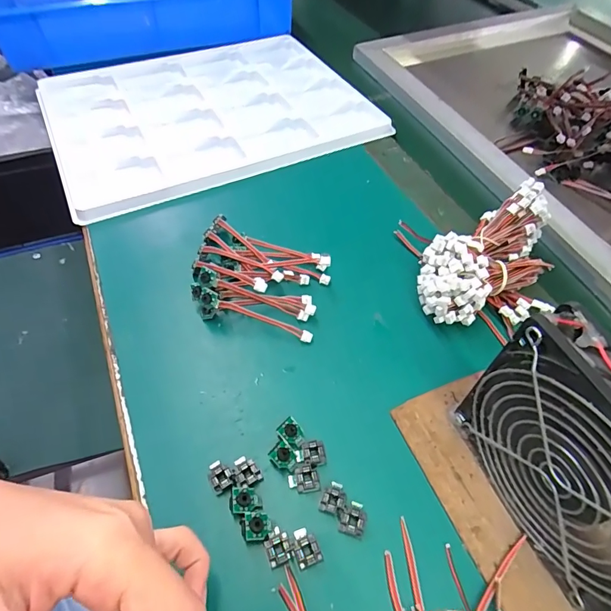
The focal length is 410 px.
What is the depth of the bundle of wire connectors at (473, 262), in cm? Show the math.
Endpoints: (394, 234), (543, 184)
Actual span ≈ 12.9 cm
Apparent span = √((543 - 394)² + (234 - 184)²) = 157 px
Depth = focal length · actual span / apparent span = 410 · 12.9 / 157 = 33.7 cm
